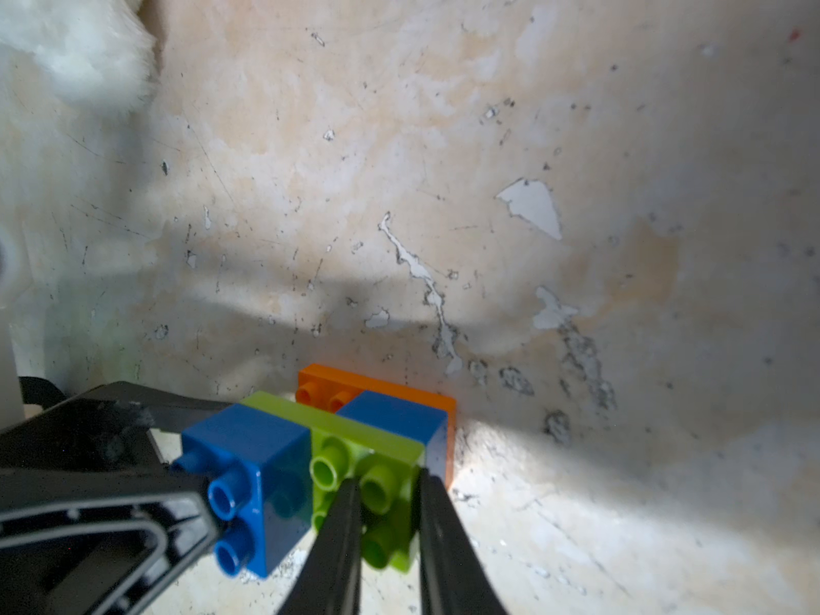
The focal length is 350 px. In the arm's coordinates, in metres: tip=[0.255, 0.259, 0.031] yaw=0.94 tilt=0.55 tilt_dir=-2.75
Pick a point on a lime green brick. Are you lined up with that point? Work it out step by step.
Lime green brick: pixel (368, 453)
Where the gripper would land: (381, 496)
Gap right in the image: about 0.000 m
Gap up in the image: about 0.016 m
Image right, in the arm's axes = (cos(yaw), sin(yaw)) = (cos(0.94), sin(0.94)) = (0.590, 0.808)
Image up, in the arm's axes = (-sin(yaw), cos(yaw)) = (-0.808, 0.590)
Move = gap right * image right + gap up * image up = 0.000 * (0.590, 0.808) + 0.016 * (-0.808, 0.590) = (-0.013, 0.009) m
New position = tip + move = (0.255, 0.259) + (-0.013, 0.009) = (0.242, 0.268) m
Distance to move = sqrt((-0.013)^2 + 0.009^2) = 0.016 m
Lined up (within 0.02 m)? 0.016 < 0.02, so yes
